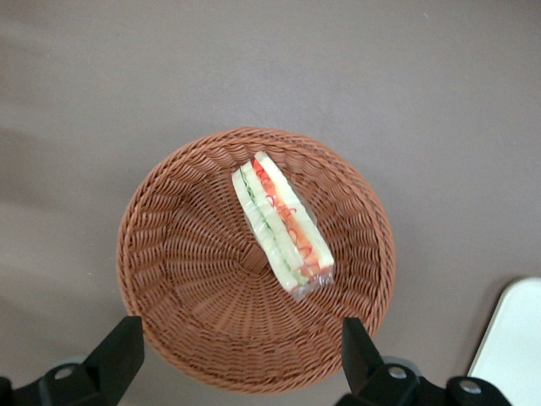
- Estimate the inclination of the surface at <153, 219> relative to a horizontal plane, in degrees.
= 60
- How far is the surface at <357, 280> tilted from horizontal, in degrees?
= 64
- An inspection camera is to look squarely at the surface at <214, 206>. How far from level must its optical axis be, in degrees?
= 86
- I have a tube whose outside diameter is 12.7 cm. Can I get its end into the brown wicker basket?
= yep
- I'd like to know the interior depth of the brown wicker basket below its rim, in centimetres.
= 4.4
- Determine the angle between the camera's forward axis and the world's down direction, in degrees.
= 8
